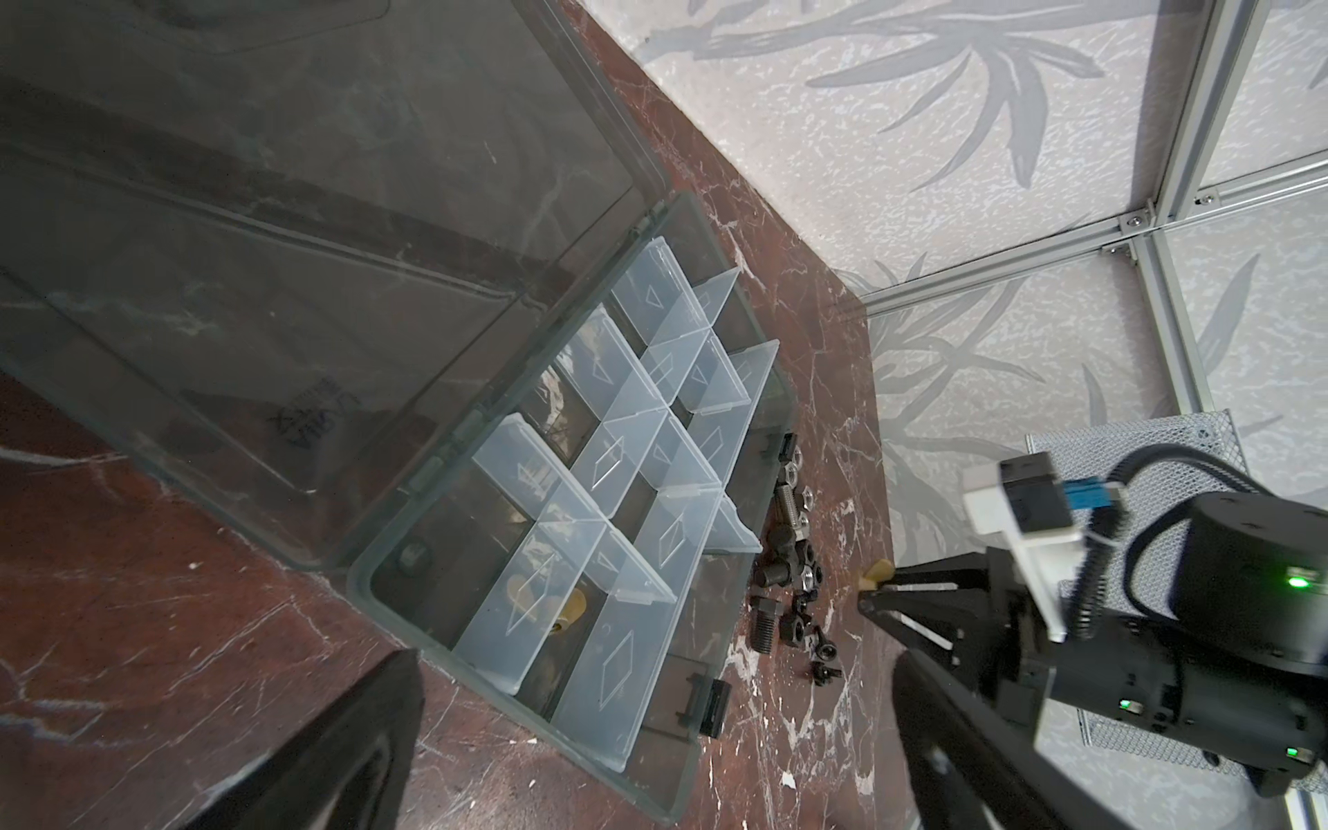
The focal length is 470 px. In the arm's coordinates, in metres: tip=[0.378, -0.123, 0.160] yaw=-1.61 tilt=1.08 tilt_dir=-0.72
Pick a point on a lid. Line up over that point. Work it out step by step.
Lid: at (325, 203)
Going straight down, the gripper lands at: (370, 626)
Error right in the image ≈ -0.044 m
Error up in the image ≈ 0.157 m
Image right, in the arm's axes = (cos(yaw), sin(yaw)) = (cos(-1.61), sin(-1.61)) = (-0.039, -0.999)
Image up, in the arm's axes = (-sin(yaw), cos(yaw)) = (0.999, -0.039)
Move = error right · image right + error up · image up = -0.044 · (-0.039, -0.999) + 0.157 · (0.999, -0.039) = (0.159, 0.038) m
New position = tip + move = (0.378, -0.123) + (0.159, 0.038) = (0.537, -0.085) m
Length of the move = √(0.159² + 0.038²) = 0.163 m
Already lined up (within 0.02 m)? 0.163 ≥ 0.02, so no
